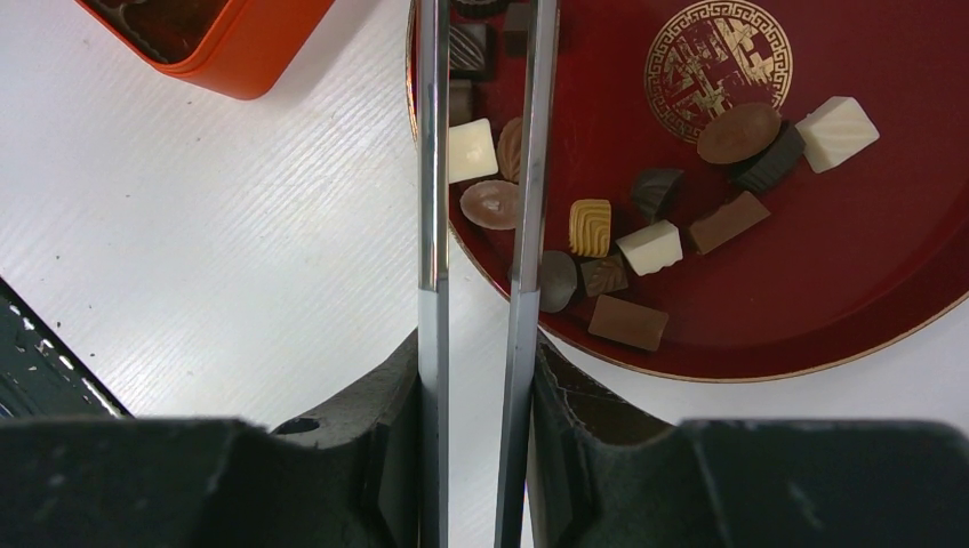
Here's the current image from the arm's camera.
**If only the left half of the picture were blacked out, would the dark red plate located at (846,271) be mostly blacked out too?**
No.

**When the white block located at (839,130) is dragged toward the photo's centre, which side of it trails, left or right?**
Right.

